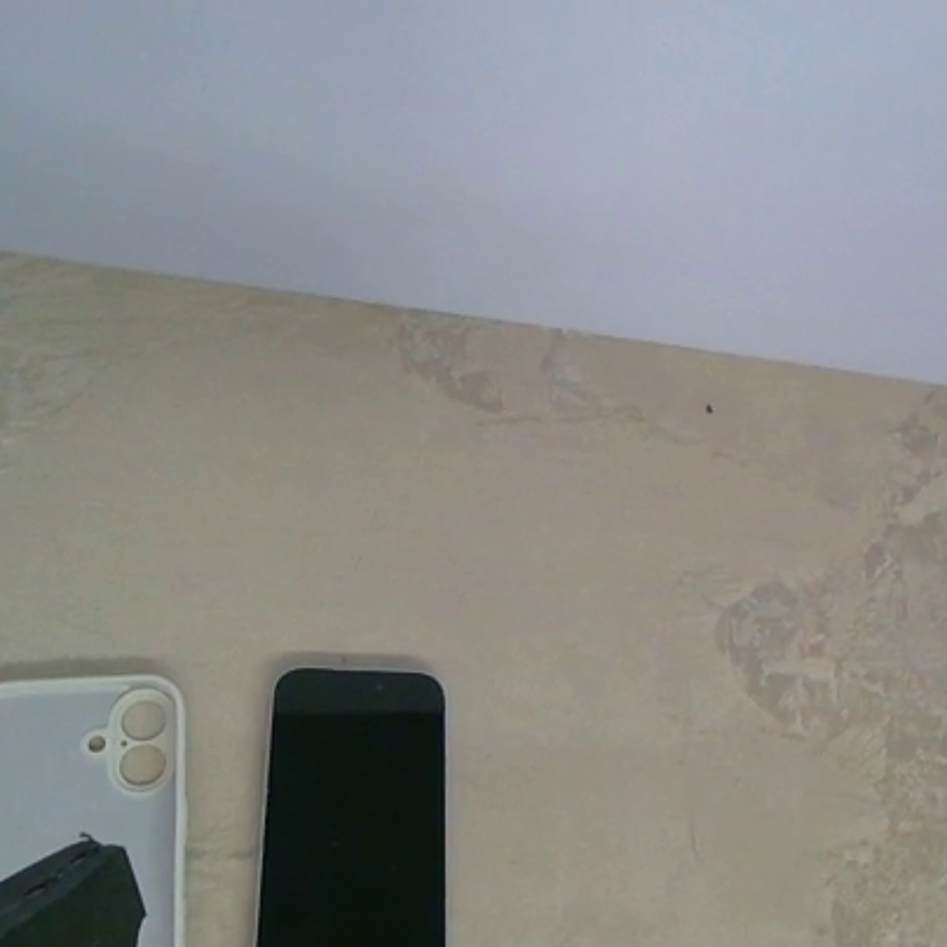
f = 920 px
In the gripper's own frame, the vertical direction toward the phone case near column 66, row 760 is down.
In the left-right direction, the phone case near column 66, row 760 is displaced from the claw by 18.1 cm left.
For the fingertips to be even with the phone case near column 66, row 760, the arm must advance 20.2 cm.
